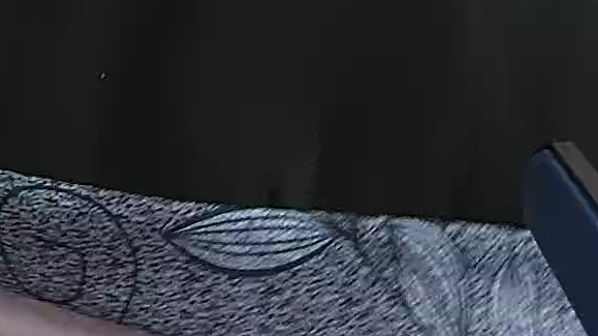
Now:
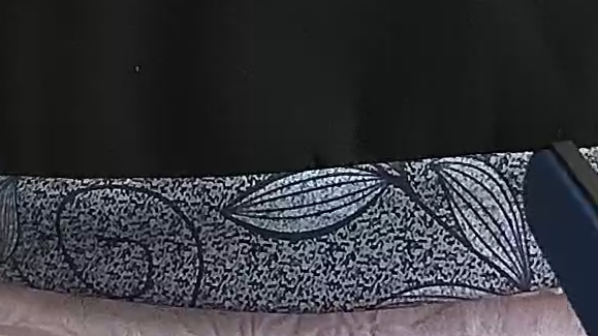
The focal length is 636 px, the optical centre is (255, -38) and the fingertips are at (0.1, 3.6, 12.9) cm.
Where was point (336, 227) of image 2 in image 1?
[276, 271]
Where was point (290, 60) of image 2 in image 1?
[259, 94]
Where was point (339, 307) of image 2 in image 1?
out of view
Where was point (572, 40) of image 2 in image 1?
[550, 121]
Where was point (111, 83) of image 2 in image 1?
[75, 85]
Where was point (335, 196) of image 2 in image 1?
[281, 240]
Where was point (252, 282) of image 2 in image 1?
[183, 310]
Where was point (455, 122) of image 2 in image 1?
[417, 184]
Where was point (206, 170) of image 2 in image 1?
[155, 190]
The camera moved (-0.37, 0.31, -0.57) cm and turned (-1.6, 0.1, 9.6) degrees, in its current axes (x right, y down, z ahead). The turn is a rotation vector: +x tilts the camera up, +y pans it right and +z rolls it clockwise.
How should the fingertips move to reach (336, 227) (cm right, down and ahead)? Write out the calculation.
In image 1: (276, 271)
Lens distortion: too large to triangulate
Depth: about 17.9 cm
Right of the camera: about 2.4 cm
Down from the camera: about 8.0 cm
From the fingertips = (right, down, depth) - fingertips = (2.4, 8.0, 17.9) - (0.1, 3.6, 12.9) = (2.3, 4.4, 5.0) cm
Is that point where the fingertips would close? no
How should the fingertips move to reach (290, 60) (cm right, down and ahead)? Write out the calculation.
In image 1: (259, 94)
Lens distortion: too large to triangulate
Depth: about 18.4 cm
Right of the camera = (x - centre x) * depth / focal length = (290 - 255) * 18.4 / 636 = 1.0 cm
Down from the camera = (y - centre y) * depth / focal length = (60 - (-38)) * 18.4 / 636 = 2.8 cm
From the fingertips = (right, down, depth) - fingertips = (1.0, 2.8, 18.4) - (0.1, 3.6, 12.9) = (0.9, -0.8, 5.5) cm
Is that point where the fingertips would close? no
